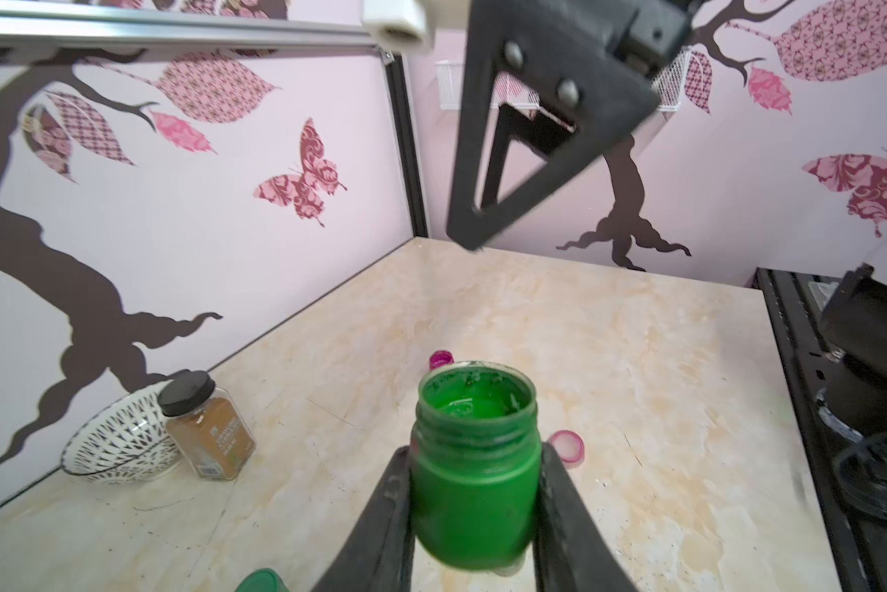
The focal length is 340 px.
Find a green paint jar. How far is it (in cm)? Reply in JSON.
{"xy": [476, 445], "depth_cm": 7.3}
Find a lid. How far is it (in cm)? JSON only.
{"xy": [189, 390], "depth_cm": 32.5}
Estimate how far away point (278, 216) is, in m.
0.618
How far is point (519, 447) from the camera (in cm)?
7.6
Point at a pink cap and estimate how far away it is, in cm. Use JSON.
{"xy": [568, 443], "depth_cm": 35.3}
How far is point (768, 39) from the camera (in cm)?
48.4
